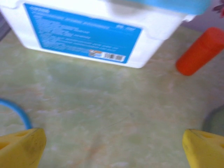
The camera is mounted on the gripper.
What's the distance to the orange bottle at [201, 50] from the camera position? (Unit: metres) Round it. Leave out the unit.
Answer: 0.28
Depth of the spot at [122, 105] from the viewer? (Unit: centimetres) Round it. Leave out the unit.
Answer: 28
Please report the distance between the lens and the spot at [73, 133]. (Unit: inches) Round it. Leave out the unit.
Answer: 9
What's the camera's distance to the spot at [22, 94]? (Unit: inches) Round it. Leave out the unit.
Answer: 10
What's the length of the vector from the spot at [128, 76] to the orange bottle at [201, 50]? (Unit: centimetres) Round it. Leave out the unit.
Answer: 16
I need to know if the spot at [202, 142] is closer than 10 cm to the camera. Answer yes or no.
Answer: yes
